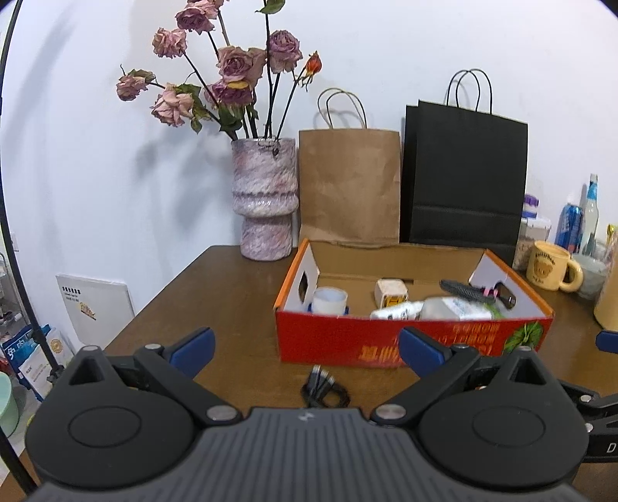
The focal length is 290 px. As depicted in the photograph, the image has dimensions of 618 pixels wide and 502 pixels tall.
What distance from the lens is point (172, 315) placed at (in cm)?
38.9

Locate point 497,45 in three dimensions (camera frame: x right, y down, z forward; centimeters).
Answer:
(46.3, -51.7, 43.7)

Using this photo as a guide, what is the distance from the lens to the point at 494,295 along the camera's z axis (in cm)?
35.3

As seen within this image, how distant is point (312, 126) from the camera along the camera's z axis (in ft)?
1.909

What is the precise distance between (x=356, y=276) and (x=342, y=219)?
133mm

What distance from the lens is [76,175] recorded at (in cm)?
67.4

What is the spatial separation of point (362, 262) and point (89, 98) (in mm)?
902

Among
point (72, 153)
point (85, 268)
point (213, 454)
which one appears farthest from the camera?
point (85, 268)

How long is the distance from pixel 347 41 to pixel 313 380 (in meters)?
0.643

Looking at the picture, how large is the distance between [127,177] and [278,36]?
1.853ft

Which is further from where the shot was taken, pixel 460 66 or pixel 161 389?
pixel 460 66

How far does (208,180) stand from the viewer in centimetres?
65.0

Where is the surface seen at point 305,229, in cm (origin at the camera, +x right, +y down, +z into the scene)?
(-0.4, -5.9, 61.0)

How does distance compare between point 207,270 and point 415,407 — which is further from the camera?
point 207,270

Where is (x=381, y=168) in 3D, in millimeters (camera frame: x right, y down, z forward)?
(145, -177, 538)

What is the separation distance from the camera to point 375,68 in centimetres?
51.6

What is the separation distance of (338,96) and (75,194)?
848mm

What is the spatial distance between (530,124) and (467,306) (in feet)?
1.827

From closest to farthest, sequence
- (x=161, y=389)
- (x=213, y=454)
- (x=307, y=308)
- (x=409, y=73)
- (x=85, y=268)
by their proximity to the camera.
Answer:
1. (x=213, y=454)
2. (x=161, y=389)
3. (x=307, y=308)
4. (x=409, y=73)
5. (x=85, y=268)

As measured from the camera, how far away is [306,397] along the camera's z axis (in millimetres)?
245

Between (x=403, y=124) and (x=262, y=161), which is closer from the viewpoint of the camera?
(x=262, y=161)

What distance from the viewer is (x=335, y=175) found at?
1.833 ft

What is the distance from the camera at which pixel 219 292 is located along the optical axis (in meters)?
0.457
